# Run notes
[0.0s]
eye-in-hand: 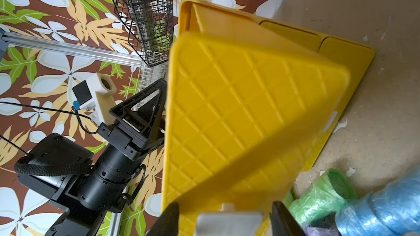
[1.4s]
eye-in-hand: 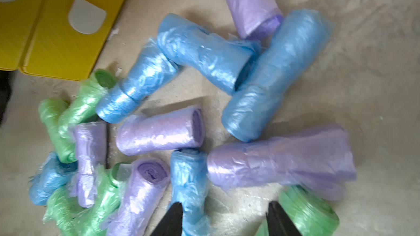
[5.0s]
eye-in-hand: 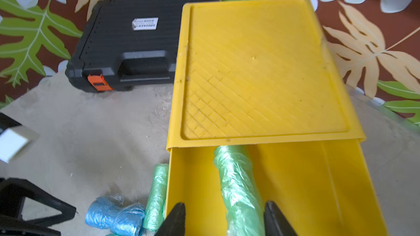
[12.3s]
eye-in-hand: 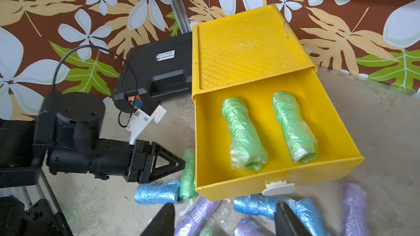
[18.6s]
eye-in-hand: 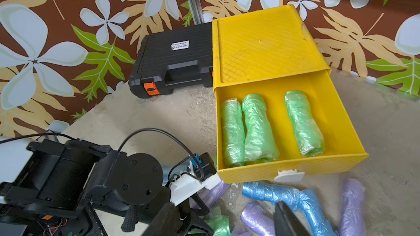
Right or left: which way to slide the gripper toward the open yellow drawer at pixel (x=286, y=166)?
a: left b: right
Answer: b: right
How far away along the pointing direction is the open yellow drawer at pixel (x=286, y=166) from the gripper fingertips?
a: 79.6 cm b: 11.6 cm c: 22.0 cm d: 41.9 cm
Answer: b: 11.6 cm
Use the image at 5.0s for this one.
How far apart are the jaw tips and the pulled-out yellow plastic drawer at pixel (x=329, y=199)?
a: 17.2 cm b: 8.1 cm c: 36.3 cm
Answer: a: 17.2 cm
